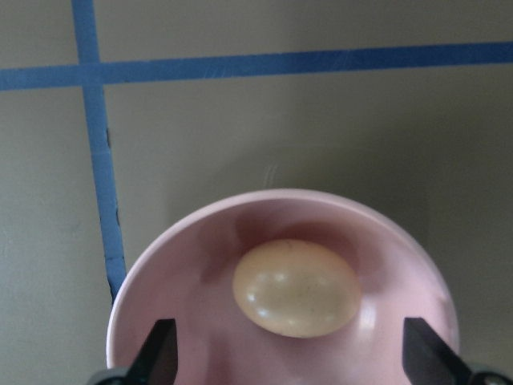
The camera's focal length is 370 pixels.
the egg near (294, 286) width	5.7 centimeters.
